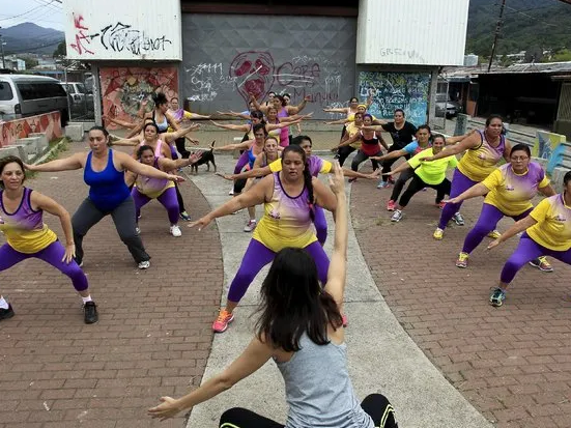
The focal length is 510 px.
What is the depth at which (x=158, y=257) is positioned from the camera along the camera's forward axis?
6.41m

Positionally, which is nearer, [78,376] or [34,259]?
[78,376]

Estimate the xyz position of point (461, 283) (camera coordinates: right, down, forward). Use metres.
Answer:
(1.97, 0.78, 5.70)

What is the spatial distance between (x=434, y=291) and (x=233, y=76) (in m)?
14.8

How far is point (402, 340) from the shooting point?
4.44m

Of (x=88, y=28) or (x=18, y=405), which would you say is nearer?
(x=18, y=405)

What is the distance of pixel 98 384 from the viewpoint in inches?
147

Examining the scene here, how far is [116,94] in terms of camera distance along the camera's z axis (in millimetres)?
18330

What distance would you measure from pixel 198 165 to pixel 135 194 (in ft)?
15.8

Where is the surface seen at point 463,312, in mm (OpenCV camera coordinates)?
(1743, 963, 4982)

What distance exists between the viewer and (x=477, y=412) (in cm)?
347

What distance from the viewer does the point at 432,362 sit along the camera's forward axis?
4114 mm

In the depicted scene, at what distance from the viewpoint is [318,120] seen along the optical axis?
19.7 m

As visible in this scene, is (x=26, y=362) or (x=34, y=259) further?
(x=34, y=259)

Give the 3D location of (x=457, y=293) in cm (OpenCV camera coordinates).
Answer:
(183, 85, 542)

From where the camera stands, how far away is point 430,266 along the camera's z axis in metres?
6.21

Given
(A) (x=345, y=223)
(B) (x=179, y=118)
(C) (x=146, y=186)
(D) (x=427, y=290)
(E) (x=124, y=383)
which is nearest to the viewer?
(A) (x=345, y=223)

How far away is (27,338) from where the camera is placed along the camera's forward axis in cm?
438

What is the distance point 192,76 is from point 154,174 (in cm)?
1413

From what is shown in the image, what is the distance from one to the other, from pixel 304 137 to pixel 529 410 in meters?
3.92

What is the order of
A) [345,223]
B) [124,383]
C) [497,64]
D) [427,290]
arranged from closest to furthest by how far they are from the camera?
[345,223], [124,383], [427,290], [497,64]

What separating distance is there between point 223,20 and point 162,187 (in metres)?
12.9

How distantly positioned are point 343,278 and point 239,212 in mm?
5931
